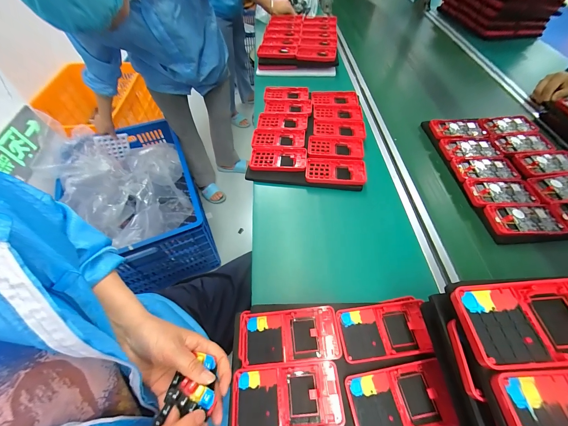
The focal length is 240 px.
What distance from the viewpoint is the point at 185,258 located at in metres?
1.046

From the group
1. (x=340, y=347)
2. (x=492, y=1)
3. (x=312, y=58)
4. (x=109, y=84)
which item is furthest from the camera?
(x=492, y=1)

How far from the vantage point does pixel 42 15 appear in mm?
488

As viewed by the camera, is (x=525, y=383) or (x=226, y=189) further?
(x=226, y=189)

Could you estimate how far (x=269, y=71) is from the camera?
81.4 centimetres

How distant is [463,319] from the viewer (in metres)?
0.208

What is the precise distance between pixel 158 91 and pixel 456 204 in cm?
117.8

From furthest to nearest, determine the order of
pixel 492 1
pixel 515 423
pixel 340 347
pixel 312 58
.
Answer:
1. pixel 492 1
2. pixel 312 58
3. pixel 340 347
4. pixel 515 423

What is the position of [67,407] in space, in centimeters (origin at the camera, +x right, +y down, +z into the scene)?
(-18.4, 16.5, 20.7)

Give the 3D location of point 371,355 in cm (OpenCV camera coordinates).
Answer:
(10.6, 17.4, 29.7)

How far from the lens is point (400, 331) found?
32.4 cm

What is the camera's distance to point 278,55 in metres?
0.793

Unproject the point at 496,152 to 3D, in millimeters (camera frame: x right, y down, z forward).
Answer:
(497, -141, 572)

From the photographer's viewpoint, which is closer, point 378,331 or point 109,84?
point 378,331

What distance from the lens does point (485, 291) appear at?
217 mm

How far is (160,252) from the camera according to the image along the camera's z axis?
93.3 cm

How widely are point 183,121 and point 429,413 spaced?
1.283m

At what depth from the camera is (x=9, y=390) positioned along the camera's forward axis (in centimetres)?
17.4

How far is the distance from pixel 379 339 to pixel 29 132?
1397 mm

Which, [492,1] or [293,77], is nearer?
[293,77]

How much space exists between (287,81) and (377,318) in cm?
79.2

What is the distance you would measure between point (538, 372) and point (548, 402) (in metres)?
0.018

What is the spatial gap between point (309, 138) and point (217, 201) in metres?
0.974
